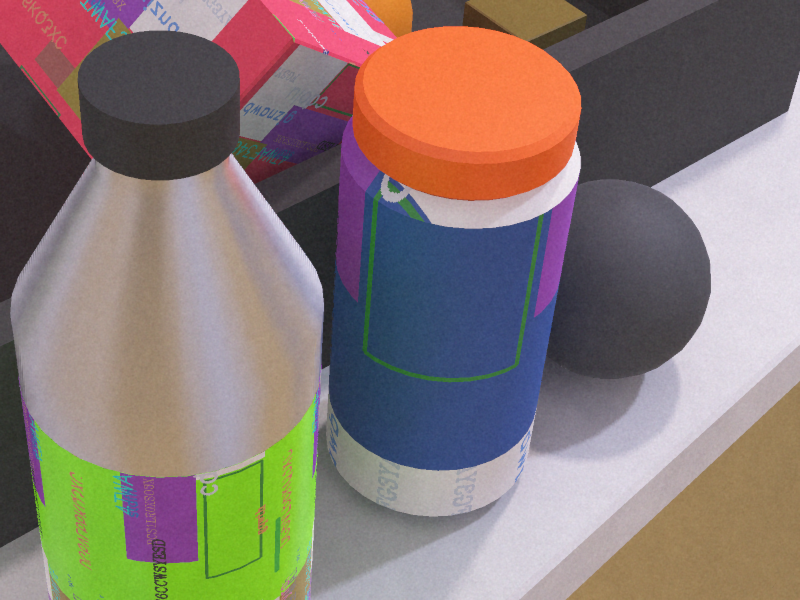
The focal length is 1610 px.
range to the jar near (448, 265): 397 mm.
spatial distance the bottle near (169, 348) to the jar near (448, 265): 103 mm.
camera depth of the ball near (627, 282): 474 mm.
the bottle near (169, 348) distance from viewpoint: 313 mm.
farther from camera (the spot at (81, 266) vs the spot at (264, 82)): The spot at (264, 82).
